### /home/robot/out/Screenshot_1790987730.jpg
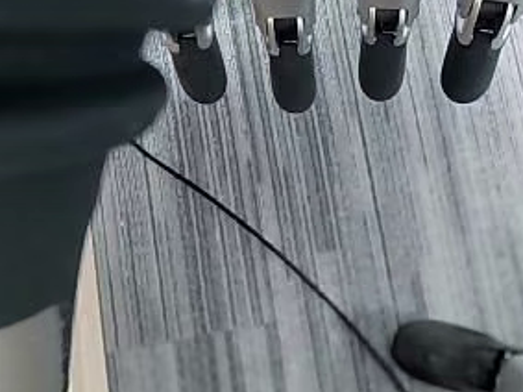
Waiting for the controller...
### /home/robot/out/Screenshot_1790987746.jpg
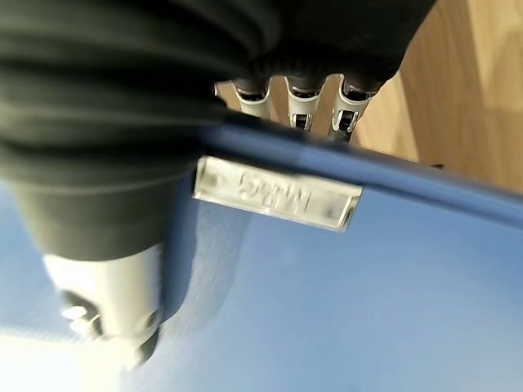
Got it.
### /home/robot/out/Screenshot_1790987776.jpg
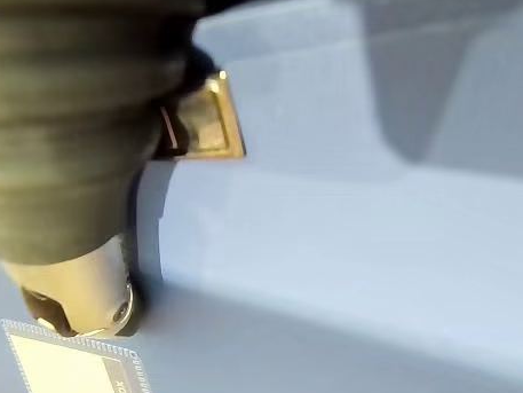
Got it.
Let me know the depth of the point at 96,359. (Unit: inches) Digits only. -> 4.6
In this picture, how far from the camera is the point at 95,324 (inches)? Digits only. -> 3.7
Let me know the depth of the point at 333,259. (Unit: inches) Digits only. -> 3.2
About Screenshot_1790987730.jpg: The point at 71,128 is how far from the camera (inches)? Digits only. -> 2.4
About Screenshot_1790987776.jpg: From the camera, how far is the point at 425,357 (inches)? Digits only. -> 3.3
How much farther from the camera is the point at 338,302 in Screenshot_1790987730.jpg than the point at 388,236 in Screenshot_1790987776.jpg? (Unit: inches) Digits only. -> 21.1
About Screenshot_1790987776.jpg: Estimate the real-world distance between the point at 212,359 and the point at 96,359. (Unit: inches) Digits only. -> 1.8
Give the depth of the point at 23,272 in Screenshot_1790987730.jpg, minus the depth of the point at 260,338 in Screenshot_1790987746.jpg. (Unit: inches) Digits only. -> -1.9
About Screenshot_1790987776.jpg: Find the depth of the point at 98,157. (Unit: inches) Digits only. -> 2.8
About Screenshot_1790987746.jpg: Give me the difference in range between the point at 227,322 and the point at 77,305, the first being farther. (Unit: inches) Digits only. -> 1.7
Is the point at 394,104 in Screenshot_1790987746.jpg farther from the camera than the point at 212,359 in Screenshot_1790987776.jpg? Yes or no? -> Yes.
